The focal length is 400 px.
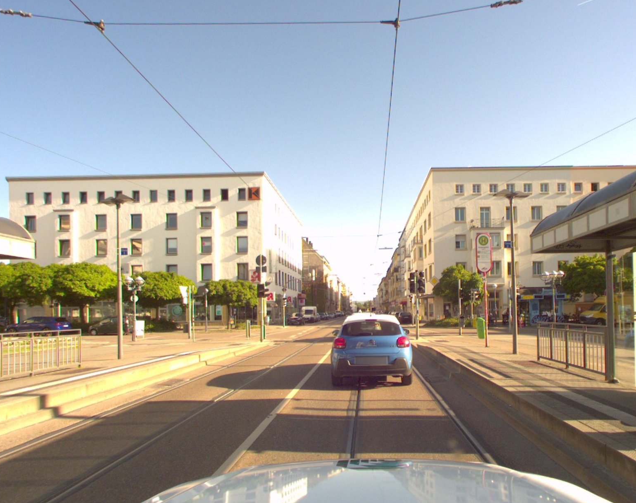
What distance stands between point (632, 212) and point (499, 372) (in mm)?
3995

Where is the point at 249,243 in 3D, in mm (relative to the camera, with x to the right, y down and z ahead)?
(-7702, -722, 48739)

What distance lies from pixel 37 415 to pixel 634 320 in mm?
9034

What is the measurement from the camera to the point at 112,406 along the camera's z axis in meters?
6.93

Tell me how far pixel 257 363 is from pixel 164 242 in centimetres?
4135

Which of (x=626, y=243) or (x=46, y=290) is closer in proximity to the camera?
(x=626, y=243)

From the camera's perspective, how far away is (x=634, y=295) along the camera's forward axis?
219 inches

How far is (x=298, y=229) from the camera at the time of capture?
2906 inches

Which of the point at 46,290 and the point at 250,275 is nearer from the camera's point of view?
the point at 46,290

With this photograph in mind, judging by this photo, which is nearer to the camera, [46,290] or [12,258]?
[12,258]

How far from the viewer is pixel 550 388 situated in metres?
5.32

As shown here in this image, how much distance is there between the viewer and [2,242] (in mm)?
7034

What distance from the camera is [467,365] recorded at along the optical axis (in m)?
7.88

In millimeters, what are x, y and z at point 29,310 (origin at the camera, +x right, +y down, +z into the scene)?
(-33636, 7299, 51077)

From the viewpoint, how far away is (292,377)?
357 inches

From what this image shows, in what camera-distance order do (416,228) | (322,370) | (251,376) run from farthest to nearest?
(416,228) → (322,370) → (251,376)

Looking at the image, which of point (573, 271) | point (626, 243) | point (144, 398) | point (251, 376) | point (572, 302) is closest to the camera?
point (626, 243)

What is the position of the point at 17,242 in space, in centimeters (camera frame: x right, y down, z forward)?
(-489, -8, 732)

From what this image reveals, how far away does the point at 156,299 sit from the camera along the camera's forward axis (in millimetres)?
39619

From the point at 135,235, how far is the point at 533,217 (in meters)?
46.9

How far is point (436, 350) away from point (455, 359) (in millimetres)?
2686

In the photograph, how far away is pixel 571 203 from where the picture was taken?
5656mm

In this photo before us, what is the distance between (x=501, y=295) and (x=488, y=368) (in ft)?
136
